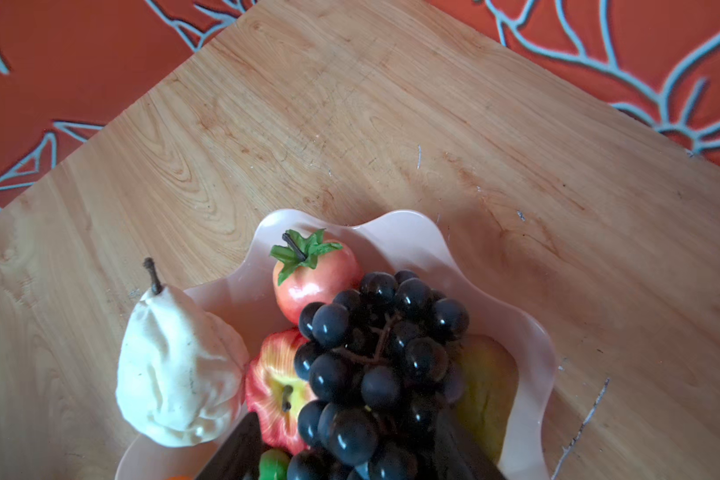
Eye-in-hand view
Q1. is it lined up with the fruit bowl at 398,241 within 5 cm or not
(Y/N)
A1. Y

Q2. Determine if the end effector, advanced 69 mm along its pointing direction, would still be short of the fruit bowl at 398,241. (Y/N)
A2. Y

